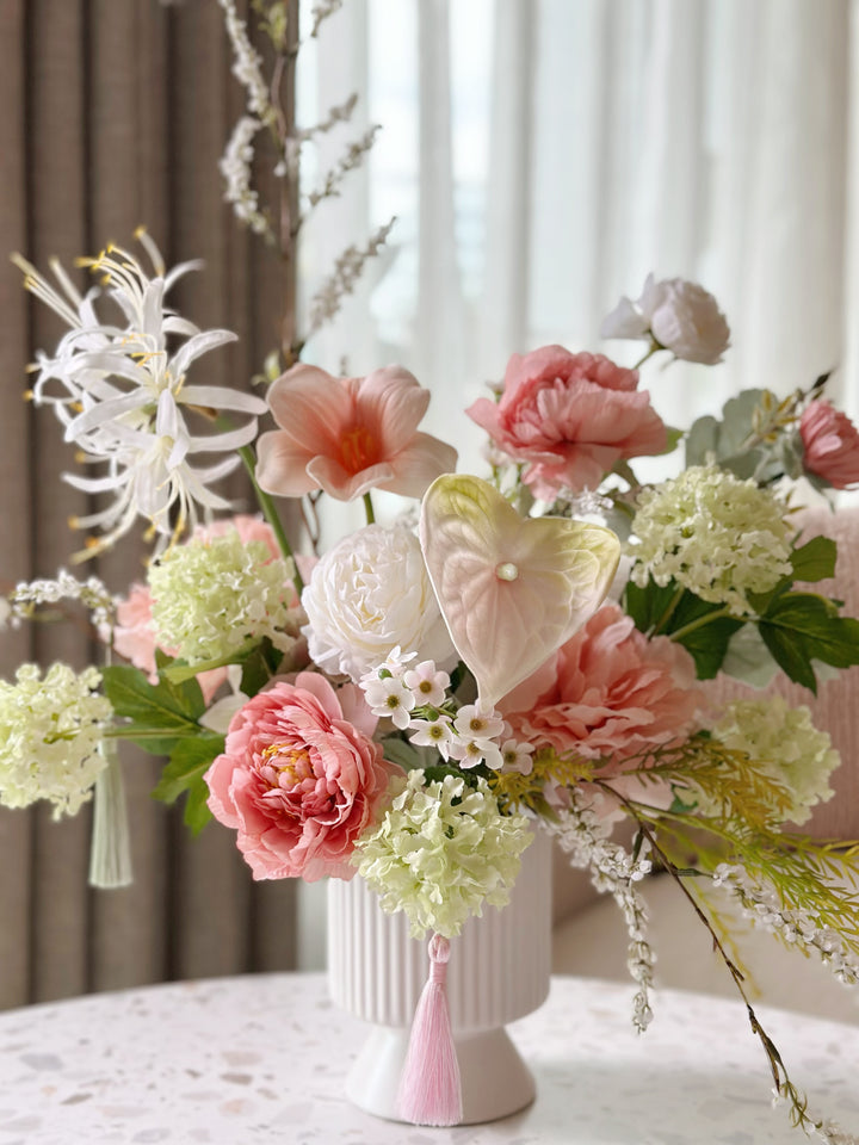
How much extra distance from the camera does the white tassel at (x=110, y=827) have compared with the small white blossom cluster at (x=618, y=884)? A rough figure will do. about 0.17 m
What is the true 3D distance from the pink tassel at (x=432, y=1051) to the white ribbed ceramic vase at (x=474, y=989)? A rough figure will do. about 0.11 m
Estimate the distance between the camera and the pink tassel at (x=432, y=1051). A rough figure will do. about 1.05 m
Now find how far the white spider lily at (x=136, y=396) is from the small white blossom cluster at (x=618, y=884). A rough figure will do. about 0.39 m
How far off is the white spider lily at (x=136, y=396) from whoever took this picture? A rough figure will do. about 1.09 m
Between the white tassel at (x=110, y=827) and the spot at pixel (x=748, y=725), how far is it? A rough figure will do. about 0.41 m
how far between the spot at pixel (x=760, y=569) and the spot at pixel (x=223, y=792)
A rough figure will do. about 0.32 m
